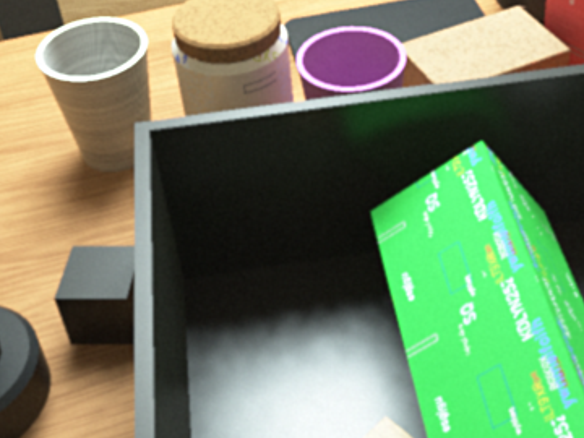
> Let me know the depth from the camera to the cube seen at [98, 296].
22.2 inches
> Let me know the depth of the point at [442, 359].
18.5 inches
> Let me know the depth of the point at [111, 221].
26.2 inches
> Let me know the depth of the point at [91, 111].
25.7 inches
